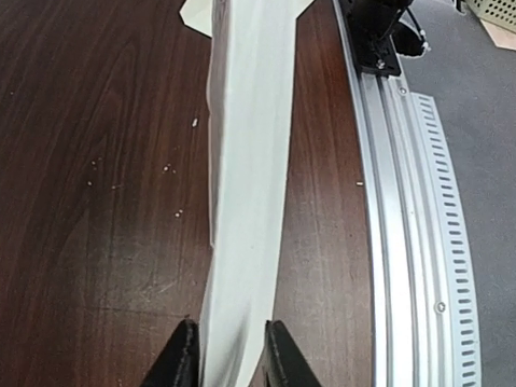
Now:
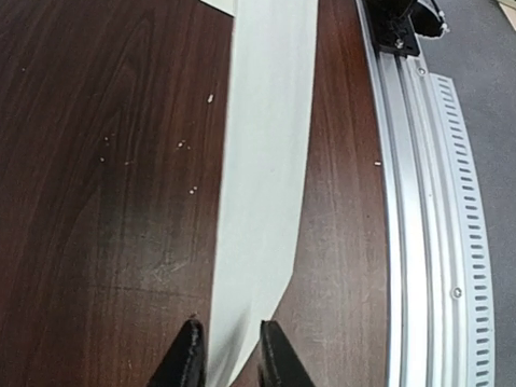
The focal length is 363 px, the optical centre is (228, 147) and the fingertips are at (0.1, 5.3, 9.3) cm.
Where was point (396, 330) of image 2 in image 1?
[381, 345]
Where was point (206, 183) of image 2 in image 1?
[191, 206]
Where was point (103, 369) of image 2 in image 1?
out of view
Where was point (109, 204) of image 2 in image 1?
[97, 227]
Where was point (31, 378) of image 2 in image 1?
out of view
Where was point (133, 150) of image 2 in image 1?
[119, 174]
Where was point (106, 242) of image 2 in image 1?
[94, 264]
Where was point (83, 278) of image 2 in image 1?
[73, 300]
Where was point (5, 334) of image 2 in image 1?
out of view
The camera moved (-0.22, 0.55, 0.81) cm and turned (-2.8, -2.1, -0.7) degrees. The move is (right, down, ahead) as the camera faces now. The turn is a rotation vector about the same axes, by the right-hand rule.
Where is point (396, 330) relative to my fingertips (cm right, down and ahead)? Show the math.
Same point in image 1: (381, 345)
Lens distortion: too large to triangulate
Depth ≈ 26.8 cm
Right of the camera ≈ 14.8 cm
Down from the camera ≈ 16.0 cm
From the fingertips = (right, down, depth) − fingertips = (14.8, 16.0, 26.8) − (0.1, 5.3, 9.3) = (14.7, 10.7, 17.5) cm
Is that point where the fingertips would close? no
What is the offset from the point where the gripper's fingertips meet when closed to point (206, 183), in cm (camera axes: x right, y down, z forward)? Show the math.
Same point in image 1: (191, 206)
Lens distortion: small
Without the rotation = (191, 206) rotated by (2.8, 2.1, 0.7) degrees = (204, 187)
Shift in y = 187 − 183 = 4 px, too small to triangulate
Depth ≈ 32.3 cm
Right of the camera = (x − centre x) × depth / focal length = (206 − 228) × 32.3 / 363 = -2.0 cm
Down from the camera = (y − centre y) × depth / focal length = (183 − 147) × 32.3 / 363 = 3.2 cm
From the fingertips = (right, down, depth) − fingertips = (-2.0, 3.2, 32.3) − (0.1, 5.3, 9.3) = (-2.1, -2.1, 23.0) cm
Is that point where the fingertips would close? no
